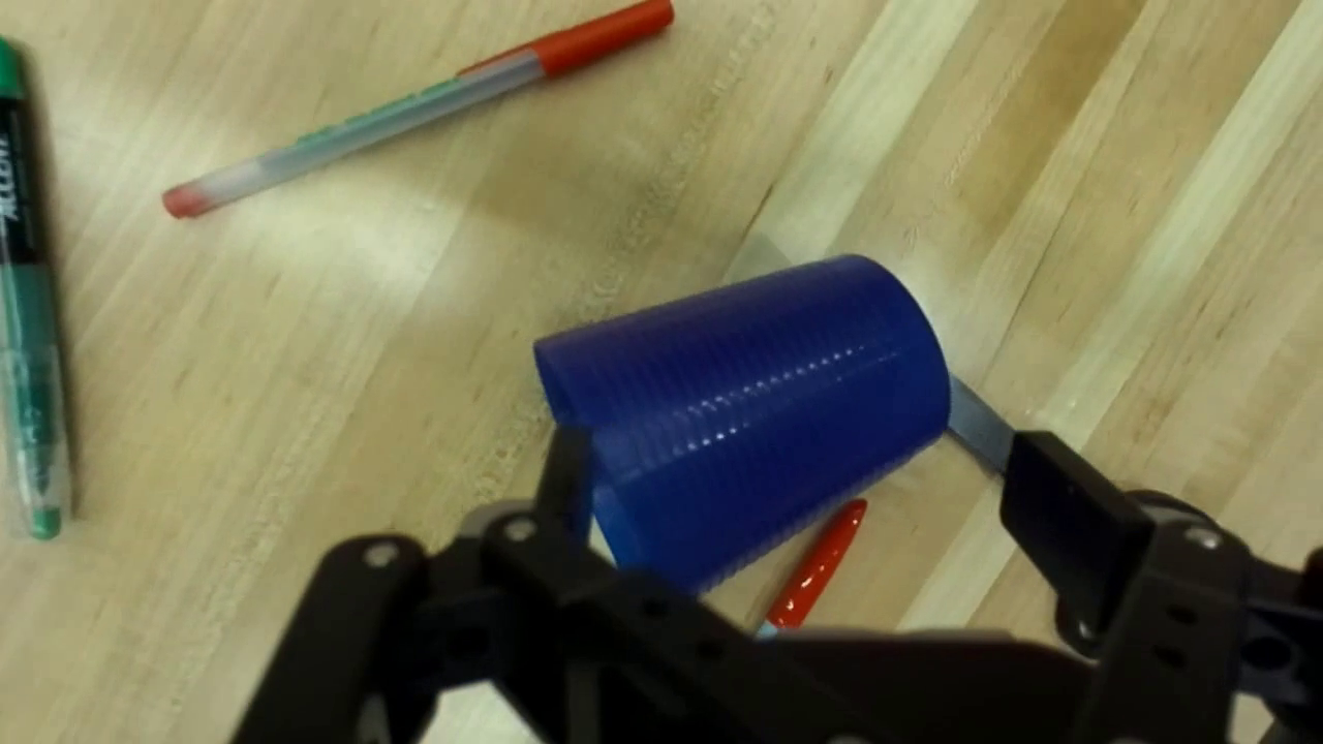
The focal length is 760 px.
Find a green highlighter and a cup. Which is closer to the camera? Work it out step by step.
Green highlighter: pixel (31, 309), depth ~ 20.4 cm
Cup: pixel (745, 403), depth ~ 17.2 cm
Comparison: 17.2 < 20.4
Closer: cup
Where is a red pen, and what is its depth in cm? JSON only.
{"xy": [412, 115], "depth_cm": 21.6}
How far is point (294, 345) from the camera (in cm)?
22.7
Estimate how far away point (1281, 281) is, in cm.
29.6
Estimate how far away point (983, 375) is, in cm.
27.6
